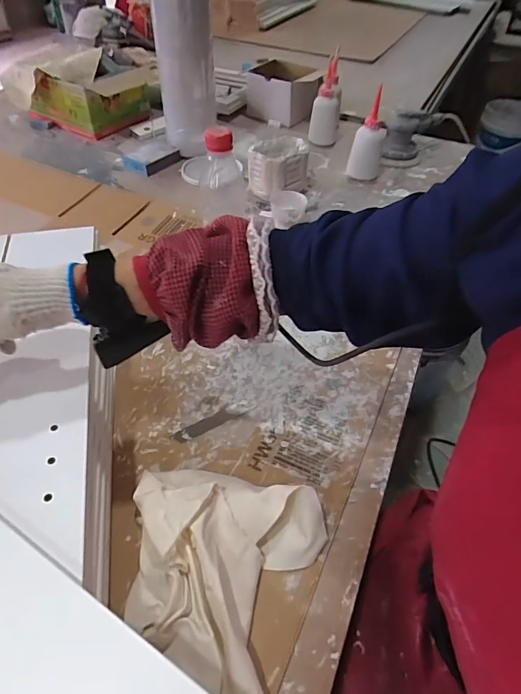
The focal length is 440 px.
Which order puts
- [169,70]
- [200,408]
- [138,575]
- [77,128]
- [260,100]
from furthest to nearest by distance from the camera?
[260,100] → [77,128] → [169,70] → [200,408] → [138,575]

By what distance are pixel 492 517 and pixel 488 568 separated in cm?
2.4

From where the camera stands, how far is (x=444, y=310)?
0.881 feet

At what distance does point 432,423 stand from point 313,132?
985 mm

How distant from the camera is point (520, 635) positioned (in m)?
0.179

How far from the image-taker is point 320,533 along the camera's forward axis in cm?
40.0

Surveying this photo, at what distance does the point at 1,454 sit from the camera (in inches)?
14.25

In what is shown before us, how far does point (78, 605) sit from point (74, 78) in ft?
3.388

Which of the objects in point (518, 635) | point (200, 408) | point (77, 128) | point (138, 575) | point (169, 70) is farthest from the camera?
point (77, 128)

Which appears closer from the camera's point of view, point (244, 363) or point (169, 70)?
point (244, 363)

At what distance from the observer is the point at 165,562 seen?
36.0 cm

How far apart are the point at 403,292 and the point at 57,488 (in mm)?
300

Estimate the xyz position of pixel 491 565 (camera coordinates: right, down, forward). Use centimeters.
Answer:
(10.8, 10.2, 20.3)

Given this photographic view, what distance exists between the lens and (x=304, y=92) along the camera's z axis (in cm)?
103.0

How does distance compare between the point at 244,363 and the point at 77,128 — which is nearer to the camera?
the point at 244,363

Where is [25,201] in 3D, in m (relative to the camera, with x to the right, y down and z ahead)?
(-0.420, -0.260, 0.779)

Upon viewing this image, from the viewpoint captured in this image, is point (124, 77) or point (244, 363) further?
point (124, 77)

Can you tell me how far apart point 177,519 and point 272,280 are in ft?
0.715

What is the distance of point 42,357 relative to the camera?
0.431m

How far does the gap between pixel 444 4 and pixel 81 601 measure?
2.709 metres

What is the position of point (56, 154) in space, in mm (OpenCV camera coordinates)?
(-455, -431, 974)

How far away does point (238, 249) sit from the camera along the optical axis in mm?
335

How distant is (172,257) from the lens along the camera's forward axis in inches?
13.29
